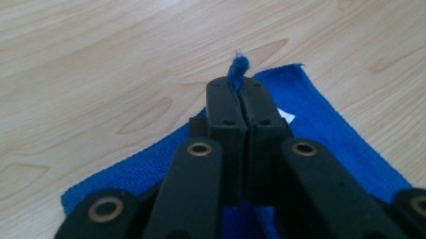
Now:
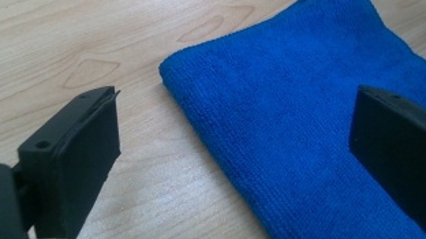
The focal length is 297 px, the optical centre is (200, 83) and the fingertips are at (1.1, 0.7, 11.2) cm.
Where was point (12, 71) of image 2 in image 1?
out of view
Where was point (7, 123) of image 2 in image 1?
out of view
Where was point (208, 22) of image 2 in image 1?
[154, 106]
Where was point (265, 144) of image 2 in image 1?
out of view
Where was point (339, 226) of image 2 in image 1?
out of view
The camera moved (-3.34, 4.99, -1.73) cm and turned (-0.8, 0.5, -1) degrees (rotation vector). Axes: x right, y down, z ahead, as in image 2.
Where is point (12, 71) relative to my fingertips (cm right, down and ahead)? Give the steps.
In image 1: out of view, so can't triangulate
Estimated depth ≈ 15.4 cm
Right of the camera ≈ -9.9 cm
Down from the camera ≈ -0.6 cm
Offset = (right, down, depth) − fingertips = (-9.9, -0.6, 15.4) − (1.1, 0.7, 11.2) = (-11.0, -1.3, 4.2) cm
Would closing now pinch that exact spot? no
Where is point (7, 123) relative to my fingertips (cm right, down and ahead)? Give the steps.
In image 1: out of view, so can't triangulate
Estimated depth ≈ 13.9 cm
Right of the camera ≈ -9.2 cm
Down from the camera ≈ 1.9 cm
Offset = (right, down, depth) − fingertips = (-9.2, 1.9, 13.9) − (1.1, 0.7, 11.2) = (-10.3, 1.2, 2.7) cm
Would closing now pinch that exact spot? no
